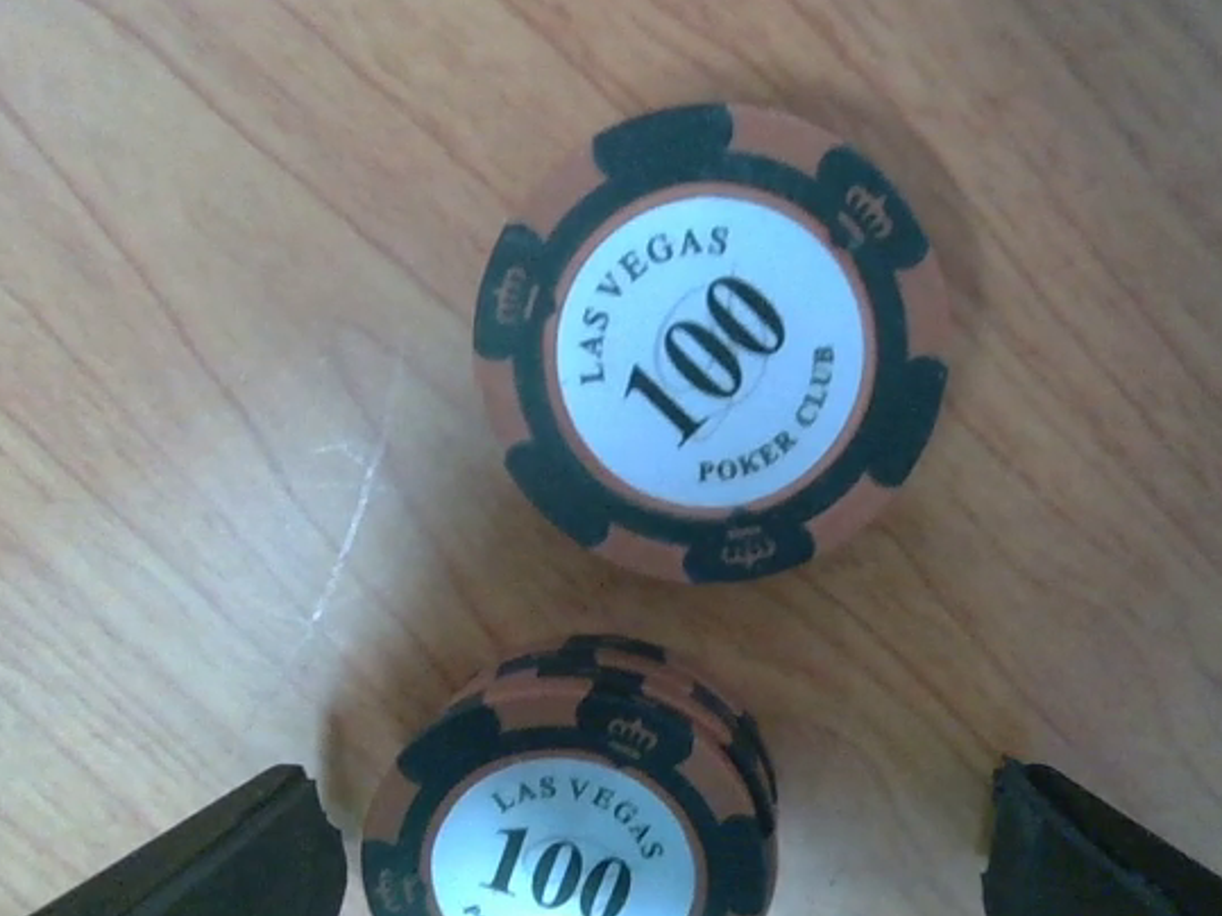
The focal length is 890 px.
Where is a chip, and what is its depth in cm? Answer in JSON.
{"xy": [717, 314], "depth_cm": 7.3}
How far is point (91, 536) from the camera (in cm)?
9.5
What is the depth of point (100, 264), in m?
0.089
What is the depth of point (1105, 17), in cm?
7.9
